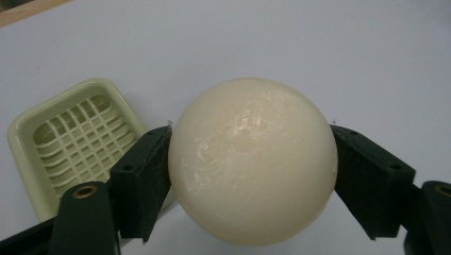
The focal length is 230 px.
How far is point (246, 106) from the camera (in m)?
0.082
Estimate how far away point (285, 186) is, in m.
0.074
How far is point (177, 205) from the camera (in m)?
0.178
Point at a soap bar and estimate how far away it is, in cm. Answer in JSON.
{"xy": [254, 162], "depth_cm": 7.5}
